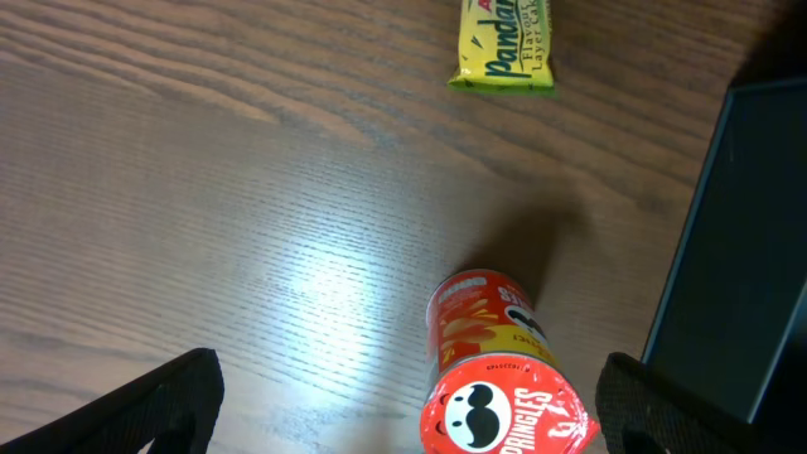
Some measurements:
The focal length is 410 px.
[request] So if I just push forward from here, do I pass within 40 mm of the yellow snack packet seen at (506, 25)?
[reply] no
[request] Shift the hand to face the can seen at (502, 407): how much over and up or down (mm)? Reply in plain English.
[reply] Along its own axes, the gripper should go toward the can seen at (502, 407) by 42 mm to the right and 74 mm down.
